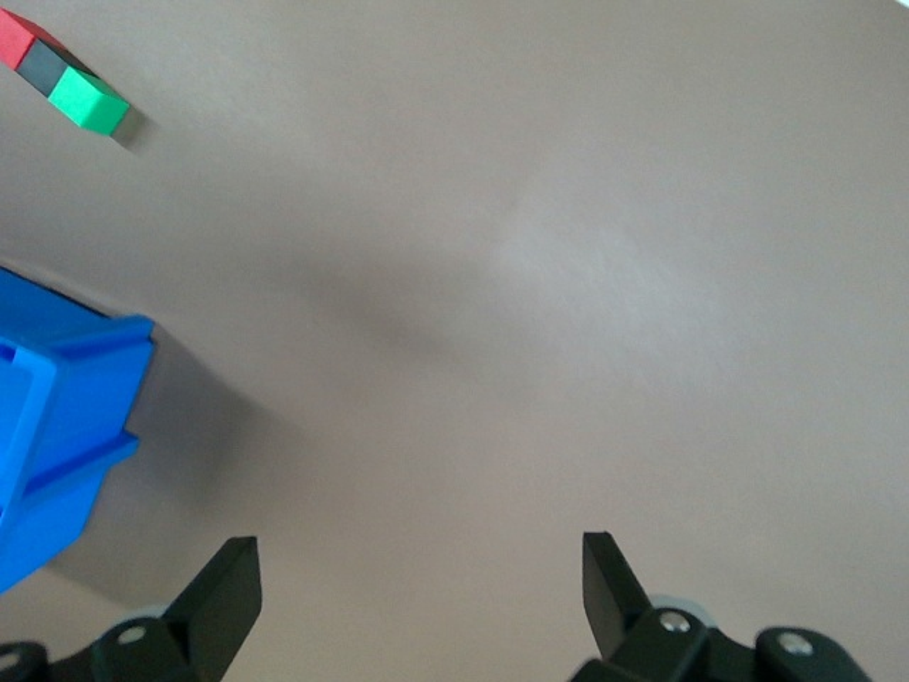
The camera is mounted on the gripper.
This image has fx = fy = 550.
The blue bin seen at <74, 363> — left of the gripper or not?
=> yes
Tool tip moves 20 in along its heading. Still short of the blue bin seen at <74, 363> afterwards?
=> no
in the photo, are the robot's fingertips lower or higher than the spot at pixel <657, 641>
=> higher
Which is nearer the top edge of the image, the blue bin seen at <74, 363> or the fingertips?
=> the blue bin seen at <74, 363>
